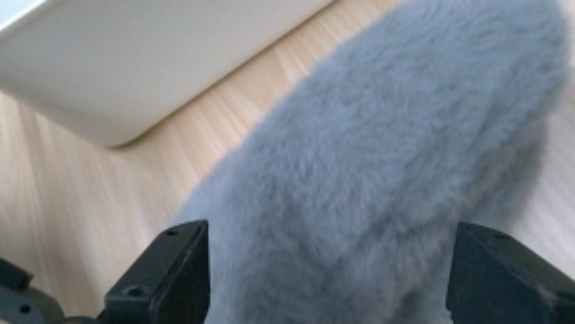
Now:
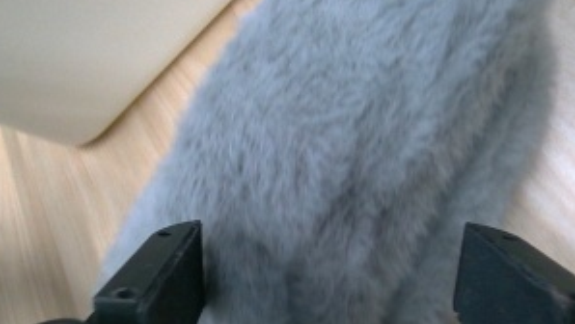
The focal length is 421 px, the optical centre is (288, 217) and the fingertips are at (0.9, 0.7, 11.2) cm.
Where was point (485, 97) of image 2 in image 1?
[500, 166]
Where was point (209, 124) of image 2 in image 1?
[285, 138]
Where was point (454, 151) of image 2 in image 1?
[468, 202]
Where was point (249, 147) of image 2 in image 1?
[318, 166]
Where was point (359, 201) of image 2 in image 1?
[394, 226]
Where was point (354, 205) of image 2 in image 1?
[388, 228]
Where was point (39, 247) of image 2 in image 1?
[53, 235]
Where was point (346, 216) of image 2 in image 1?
[379, 236]
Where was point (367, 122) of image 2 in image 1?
[414, 167]
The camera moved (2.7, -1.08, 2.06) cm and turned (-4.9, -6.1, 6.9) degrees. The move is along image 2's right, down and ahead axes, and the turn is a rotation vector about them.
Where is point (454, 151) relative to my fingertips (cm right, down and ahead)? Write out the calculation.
Same point in image 1: (468, 202)
Lens distortion: small
Without the rotation = (468, 202) rotated by (4.9, 6.1, -6.9) degrees = (520, 138)
Shift in x = 520 - 454 = 66 px
Pixels from centre = 520 - 288 = 232 px
Depth = (focal length * move right - pixels from centre * move ahead) / shift = (421 * 2.7 - 232 * 2.06) / 66 = (1136.7 - 477.92) / 66 = 658.78 / 66 = 10.0 cm
Right of the camera = (x - centre x) * depth / focal length = (454 - 288) * 10.0 / 421 = 3.9 cm
Down from the camera = (y - centre y) * depth / focal length = (151 - 217) * 10.0 / 421 = -1.6 cm
Offset = (right, down, depth) - fingertips = (3.9, -1.6, 10.0) - (0.9, 0.7, 11.2) = (3.0, -2.3, -1.2) cm
Would the fingertips close on that exact spot? no
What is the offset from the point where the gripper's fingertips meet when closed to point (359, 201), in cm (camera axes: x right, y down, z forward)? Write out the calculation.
Same point in image 1: (394, 226)
Lens distortion: small
Without the rotation = (394, 226) rotated by (4.9, 6.1, -6.9) degrees = (442, 174)
Shift in x = 442 - 359 = 83 px
Pixels from centre = 442 - 288 = 154 px
Depth = (focal length * move right - pixels from centre * move ahead) / shift = (421 * 2.7 - 154 * 2.06) / 83 = (1136.7 - 317.24) / 83 = 819.46 / 83 = 9.9 cm
Right of the camera = (x - centre x) * depth / focal length = (359 - 288) * 9.9 / 421 = 1.7 cm
Down from the camera = (y - centre y) * depth / focal length = (201 - 217) * 9.9 / 421 = -0.4 cm
Offset = (right, down, depth) - fingertips = (1.7, -0.4, 9.9) - (0.9, 0.7, 11.2) = (0.8, -1.1, -1.3) cm
Would the fingertips close on that exact spot? maybe
